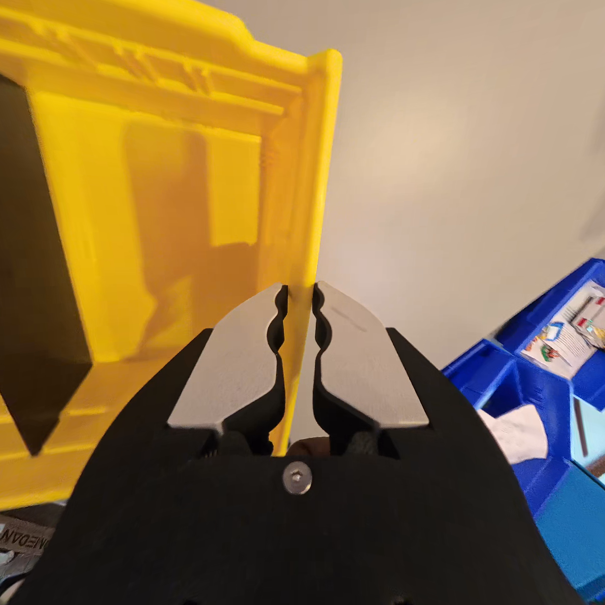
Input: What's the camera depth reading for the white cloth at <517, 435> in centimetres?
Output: 37.5
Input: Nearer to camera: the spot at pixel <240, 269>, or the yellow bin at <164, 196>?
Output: yellow bin at <164, 196>
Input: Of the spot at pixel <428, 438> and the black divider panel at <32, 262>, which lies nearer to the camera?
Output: spot at pixel <428, 438>
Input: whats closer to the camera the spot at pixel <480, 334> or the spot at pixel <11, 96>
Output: spot at pixel <11, 96>
